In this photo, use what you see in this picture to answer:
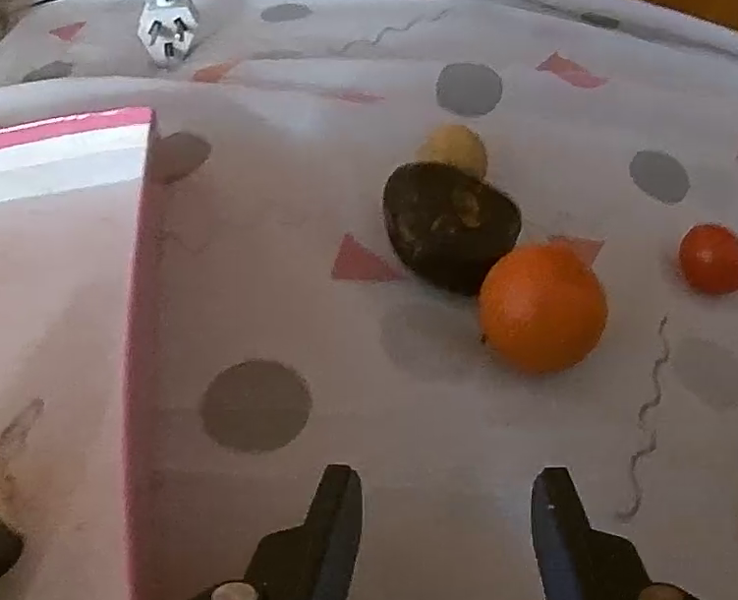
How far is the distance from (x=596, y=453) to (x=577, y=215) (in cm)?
11.2

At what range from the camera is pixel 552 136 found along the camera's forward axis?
0.887ft

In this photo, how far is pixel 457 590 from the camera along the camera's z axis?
135 millimetres

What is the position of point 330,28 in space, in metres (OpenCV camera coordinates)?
(-0.025, -0.155, 0.322)

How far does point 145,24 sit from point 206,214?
0.479 ft

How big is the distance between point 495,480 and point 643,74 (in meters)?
0.286

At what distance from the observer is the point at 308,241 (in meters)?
0.207

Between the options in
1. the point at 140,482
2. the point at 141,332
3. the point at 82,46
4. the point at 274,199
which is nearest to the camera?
the point at 140,482

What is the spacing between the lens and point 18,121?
239 millimetres

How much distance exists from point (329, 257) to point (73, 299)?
87 millimetres

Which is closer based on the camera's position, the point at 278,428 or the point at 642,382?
the point at 278,428

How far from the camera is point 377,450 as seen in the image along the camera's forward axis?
15.9 cm

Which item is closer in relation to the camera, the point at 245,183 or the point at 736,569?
the point at 736,569

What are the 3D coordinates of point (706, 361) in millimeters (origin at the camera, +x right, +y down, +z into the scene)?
(122, 22, 195)

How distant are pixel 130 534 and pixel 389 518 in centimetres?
6.6

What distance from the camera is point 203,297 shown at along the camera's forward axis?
0.615 feet

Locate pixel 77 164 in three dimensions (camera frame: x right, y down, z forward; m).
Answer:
(-0.112, -0.051, 0.207)

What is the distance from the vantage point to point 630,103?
27.0cm

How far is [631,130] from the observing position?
0.273 meters

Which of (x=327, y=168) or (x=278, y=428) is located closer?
(x=278, y=428)

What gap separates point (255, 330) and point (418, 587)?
88 millimetres

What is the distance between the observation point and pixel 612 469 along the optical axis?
16.1cm

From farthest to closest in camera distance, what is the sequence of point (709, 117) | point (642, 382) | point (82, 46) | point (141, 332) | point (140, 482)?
point (82, 46) → point (709, 117) → point (642, 382) → point (141, 332) → point (140, 482)
